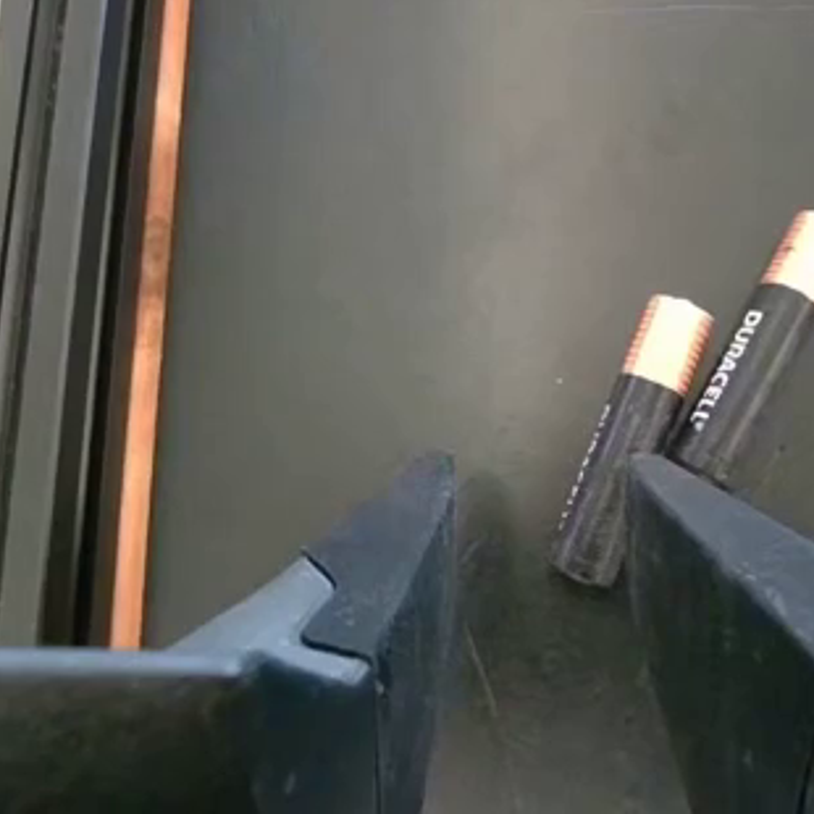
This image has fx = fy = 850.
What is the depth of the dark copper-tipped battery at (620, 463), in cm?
13.1
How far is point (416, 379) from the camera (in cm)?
14.4
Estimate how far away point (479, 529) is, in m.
0.138
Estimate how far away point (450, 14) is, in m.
0.158
